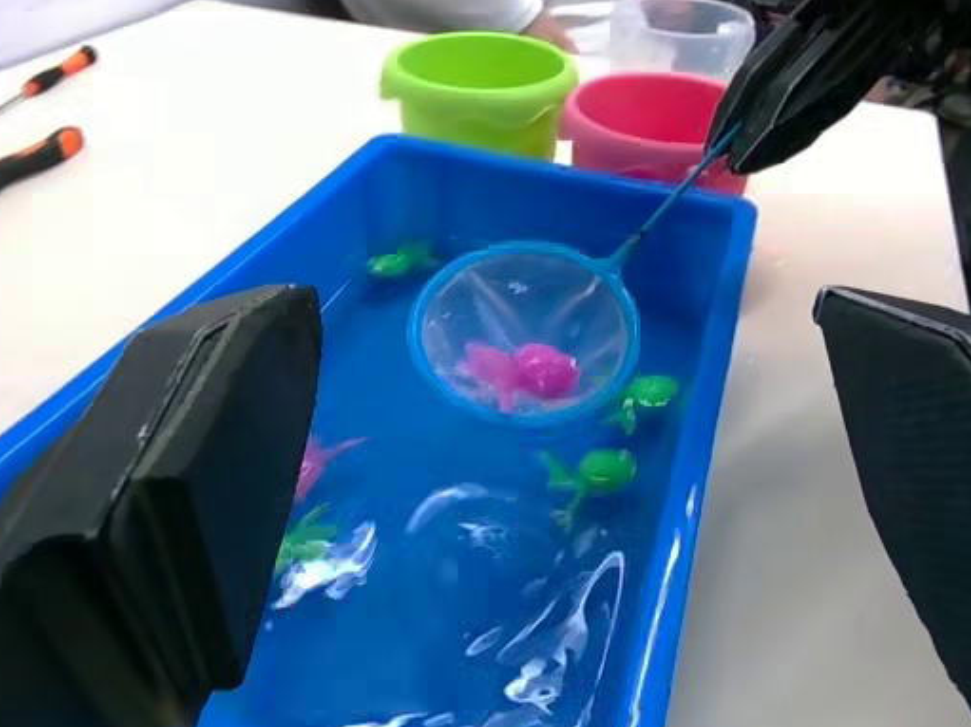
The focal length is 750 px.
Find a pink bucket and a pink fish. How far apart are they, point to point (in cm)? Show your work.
Pink bucket: at (639, 118), depth ≈ 43.1 cm
Pink fish: at (542, 372), depth ≈ 27.3 cm
Difference across the image ≈ 15.5 cm
Depth difference = 43.1 - 27.3 = 15.8 cm
Total distance = √(difference across the image² + depth difference²) = √(15.5² + 15.8²) = 22.1 cm
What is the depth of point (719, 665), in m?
0.23
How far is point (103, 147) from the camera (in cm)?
53.1
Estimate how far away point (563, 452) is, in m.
0.28
